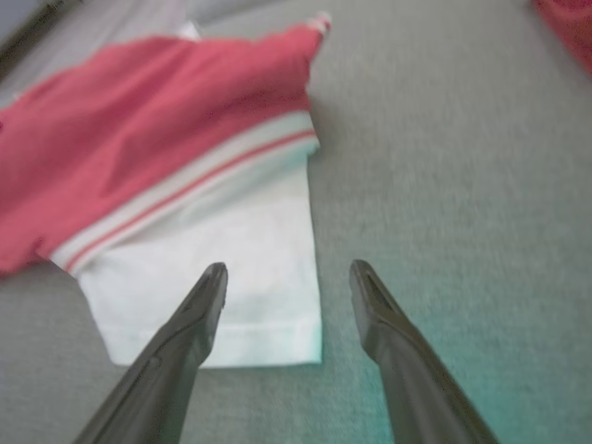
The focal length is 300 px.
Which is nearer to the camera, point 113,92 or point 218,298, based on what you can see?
point 218,298

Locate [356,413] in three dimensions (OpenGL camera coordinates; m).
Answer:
(0.022, -0.069, -0.105)

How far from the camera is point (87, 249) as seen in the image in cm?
15.7

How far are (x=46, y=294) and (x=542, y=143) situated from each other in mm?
268

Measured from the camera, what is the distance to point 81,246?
0.158 m

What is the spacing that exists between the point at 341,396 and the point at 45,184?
0.241 metres

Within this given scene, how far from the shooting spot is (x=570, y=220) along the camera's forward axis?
0.395 ft

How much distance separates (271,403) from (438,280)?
82 mm

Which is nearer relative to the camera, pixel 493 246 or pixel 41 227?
pixel 493 246

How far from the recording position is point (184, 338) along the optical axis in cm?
7.3

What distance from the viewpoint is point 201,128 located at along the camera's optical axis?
0.532ft

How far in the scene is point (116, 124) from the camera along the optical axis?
20.6 centimetres

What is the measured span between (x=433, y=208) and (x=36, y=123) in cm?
26.1

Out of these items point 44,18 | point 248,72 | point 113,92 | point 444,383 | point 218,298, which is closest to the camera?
point 444,383

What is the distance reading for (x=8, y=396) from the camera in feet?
0.477

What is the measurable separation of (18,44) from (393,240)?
2.998 meters

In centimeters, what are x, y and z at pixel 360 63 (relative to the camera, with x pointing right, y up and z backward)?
(3.9, 9.6, -19.4)

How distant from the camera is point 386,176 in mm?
149

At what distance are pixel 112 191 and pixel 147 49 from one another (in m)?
0.109

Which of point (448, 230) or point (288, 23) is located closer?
point (448, 230)

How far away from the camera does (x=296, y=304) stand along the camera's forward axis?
12.6 centimetres

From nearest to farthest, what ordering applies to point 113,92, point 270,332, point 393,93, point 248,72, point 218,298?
point 218,298
point 270,332
point 248,72
point 393,93
point 113,92

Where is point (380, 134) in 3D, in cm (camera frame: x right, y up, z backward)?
(4.3, 4.5, -16.2)
